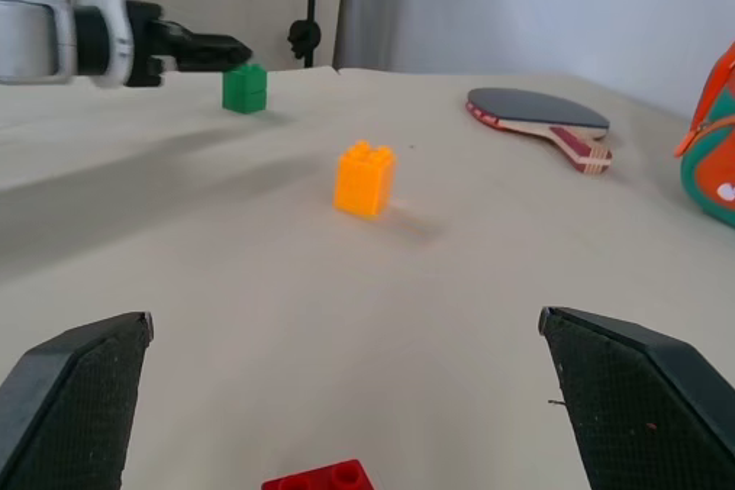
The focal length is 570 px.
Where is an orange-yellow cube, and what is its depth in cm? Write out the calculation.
Location: (366, 168)
Edges: (358, 215), (370, 147)
Size in pixels = sqrt((370 - 358)^2 + (215 - 147)^2) = 69 px
Physical size: about 4.7 cm
Depth = focal length * physical size / size in pixels = 570 * 4.7 / 69 = 38.8 cm
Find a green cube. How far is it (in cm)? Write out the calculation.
Location: (247, 81)
Edges: (223, 89), (266, 89)
Size in pixels = 266 - 223 = 43 px
Physical size: about 4.2 cm
Depth = focal length * physical size / size in pixels = 570 * 4.2 / 43 = 55.7 cm
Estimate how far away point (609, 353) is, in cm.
8.3
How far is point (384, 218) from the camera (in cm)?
39.6
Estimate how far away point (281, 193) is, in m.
0.411
